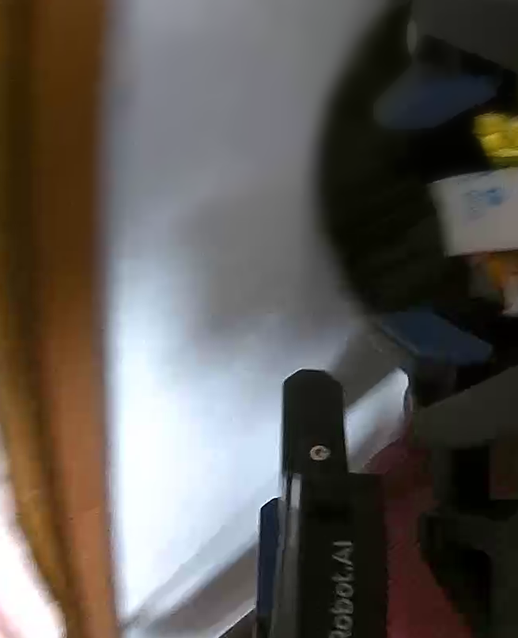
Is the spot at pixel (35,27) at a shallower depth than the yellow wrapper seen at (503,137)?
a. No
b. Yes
b

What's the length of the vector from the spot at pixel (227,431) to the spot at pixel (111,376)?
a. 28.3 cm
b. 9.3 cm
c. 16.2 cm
c

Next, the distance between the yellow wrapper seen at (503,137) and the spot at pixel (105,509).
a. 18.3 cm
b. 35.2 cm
b

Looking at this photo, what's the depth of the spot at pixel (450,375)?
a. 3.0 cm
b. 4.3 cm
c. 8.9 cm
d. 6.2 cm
c

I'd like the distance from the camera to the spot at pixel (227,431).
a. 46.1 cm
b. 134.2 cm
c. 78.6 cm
a

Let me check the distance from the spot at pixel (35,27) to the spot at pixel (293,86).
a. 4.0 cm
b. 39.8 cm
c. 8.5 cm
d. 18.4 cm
d

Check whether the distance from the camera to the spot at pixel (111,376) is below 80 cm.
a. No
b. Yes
b

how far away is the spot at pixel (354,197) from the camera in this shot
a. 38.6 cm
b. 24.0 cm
a

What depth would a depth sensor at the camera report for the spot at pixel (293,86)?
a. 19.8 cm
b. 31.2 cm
b

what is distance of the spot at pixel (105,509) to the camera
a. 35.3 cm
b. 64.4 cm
a

